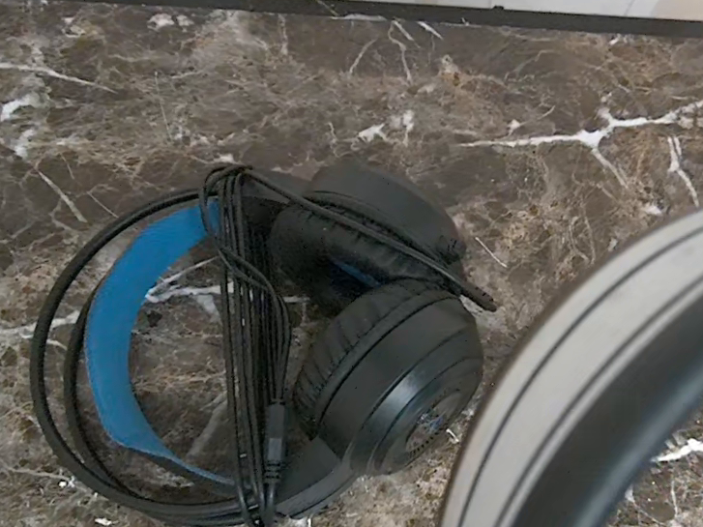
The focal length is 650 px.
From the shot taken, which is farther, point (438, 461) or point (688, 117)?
point (688, 117)

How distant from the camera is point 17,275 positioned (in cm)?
39.8

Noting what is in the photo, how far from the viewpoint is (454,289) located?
0.318 metres

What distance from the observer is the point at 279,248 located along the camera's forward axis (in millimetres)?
347

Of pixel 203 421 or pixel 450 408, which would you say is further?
pixel 203 421

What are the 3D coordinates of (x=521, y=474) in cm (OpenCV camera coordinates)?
(2.0, 2.2, 7.0)

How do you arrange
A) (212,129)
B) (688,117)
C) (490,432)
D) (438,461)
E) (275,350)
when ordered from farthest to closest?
(688,117) → (212,129) → (438,461) → (275,350) → (490,432)

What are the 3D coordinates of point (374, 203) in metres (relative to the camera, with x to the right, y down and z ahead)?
(0.013, -0.026, 0.316)

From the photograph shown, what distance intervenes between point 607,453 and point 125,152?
1.370 feet

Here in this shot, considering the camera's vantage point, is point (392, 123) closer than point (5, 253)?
No

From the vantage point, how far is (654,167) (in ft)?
1.499

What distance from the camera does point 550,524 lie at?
5.7 cm

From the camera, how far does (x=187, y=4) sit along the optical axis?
0.491 meters

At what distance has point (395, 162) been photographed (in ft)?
1.460

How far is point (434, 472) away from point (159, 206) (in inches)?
8.07

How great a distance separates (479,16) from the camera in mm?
509

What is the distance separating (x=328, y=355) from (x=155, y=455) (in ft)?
0.309

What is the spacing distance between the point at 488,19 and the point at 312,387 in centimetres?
33.4

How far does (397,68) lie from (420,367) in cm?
25.8

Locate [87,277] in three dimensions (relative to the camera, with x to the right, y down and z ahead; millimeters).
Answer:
(-146, 9, 399)

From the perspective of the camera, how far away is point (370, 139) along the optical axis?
0.450 meters

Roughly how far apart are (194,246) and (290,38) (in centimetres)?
16.2

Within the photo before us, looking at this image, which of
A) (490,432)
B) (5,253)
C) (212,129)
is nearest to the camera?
(490,432)
